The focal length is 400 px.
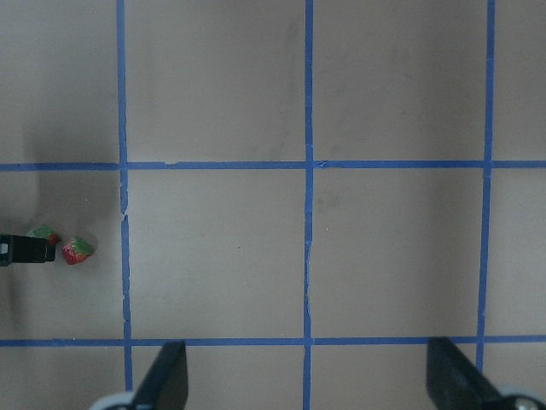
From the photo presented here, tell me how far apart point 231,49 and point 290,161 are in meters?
0.163

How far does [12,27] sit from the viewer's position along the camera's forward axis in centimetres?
50.7

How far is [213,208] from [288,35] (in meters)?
0.246

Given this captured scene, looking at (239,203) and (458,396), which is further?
(239,203)

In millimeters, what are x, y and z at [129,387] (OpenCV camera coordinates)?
(-198, 247, 540)

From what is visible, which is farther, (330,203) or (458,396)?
(330,203)

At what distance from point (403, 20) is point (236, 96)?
0.238 meters

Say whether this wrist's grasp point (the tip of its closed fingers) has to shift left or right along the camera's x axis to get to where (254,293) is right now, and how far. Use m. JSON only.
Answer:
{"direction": "left", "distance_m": 0.038}

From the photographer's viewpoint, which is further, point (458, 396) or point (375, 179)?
point (375, 179)

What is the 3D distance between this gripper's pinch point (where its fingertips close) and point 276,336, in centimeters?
39.5

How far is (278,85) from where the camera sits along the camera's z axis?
516 mm

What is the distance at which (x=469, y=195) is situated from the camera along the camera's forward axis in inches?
20.81

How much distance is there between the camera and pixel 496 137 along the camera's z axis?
52.4 cm

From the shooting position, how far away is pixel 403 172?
20.70 inches

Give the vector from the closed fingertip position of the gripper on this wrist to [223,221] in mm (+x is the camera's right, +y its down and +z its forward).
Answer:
(-79, -38, 367)

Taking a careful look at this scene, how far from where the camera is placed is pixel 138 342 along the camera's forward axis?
536 mm

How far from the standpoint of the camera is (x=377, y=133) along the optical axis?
0.522 m

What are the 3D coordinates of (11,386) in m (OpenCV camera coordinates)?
(-0.360, 0.246, 0.537)

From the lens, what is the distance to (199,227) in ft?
1.730

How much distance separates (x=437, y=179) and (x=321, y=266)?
19.3cm

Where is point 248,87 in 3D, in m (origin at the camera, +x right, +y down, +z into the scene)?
(-0.033, -0.155, 0.516)

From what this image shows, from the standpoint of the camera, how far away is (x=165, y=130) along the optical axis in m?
0.519

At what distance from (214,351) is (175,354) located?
0.433 metres

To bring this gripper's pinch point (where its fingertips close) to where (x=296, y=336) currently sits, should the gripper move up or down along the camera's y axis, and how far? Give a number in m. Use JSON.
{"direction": "down", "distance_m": 0.119}

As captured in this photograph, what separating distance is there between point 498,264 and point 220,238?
1.239 feet
